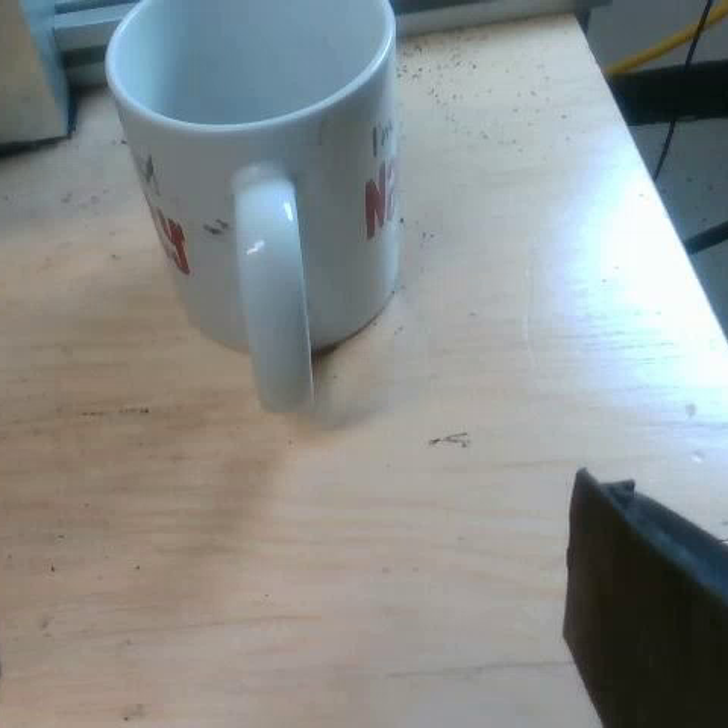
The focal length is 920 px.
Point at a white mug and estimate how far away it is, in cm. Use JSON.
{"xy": [249, 166], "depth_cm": 24.2}
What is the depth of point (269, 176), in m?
0.241
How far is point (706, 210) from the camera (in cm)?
131.0
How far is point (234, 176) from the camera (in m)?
0.244
